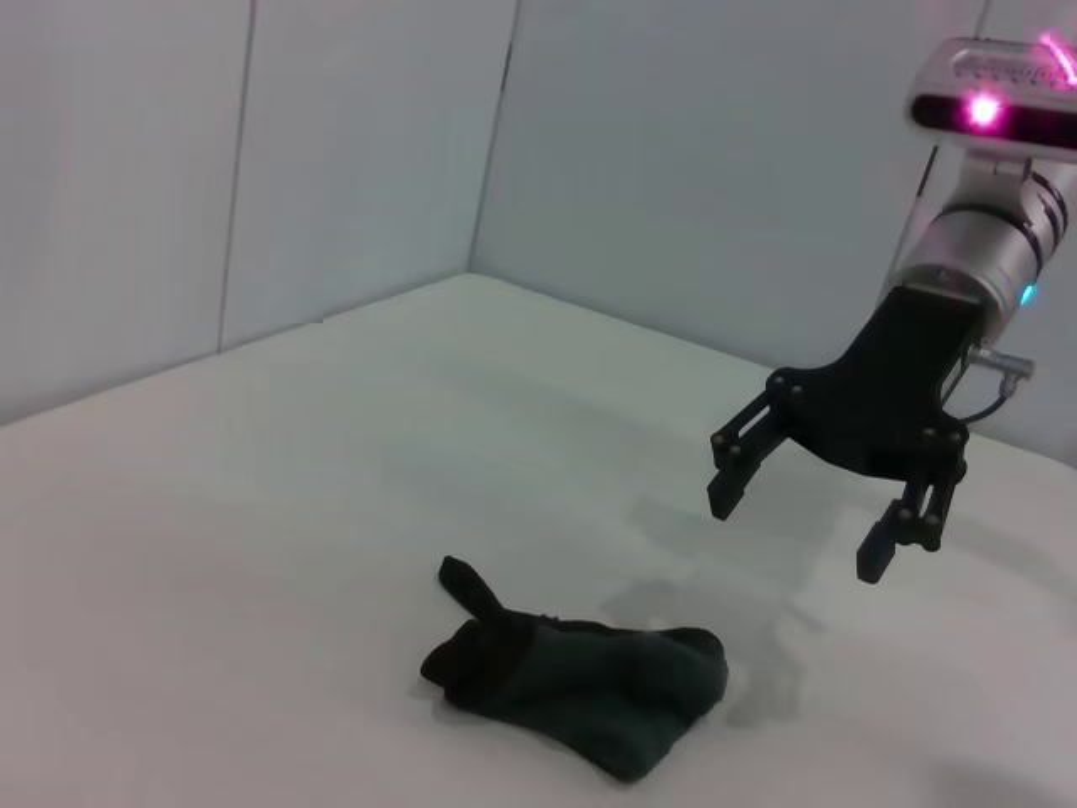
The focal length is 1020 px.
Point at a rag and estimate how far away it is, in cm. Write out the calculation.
Pixel: (572, 675)
Edges: (442, 642), (701, 717)
Apparent size = √((701 - 442)² + (717 - 642)²) = 270 px
Physical size ≈ 11.5 cm
Distance from the camera = focal length × physical size / apparent size = 1020 × 11.5 / 270 = 43.4 cm
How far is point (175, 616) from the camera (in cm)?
44.4
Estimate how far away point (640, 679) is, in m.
0.43
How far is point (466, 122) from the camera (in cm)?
91.9
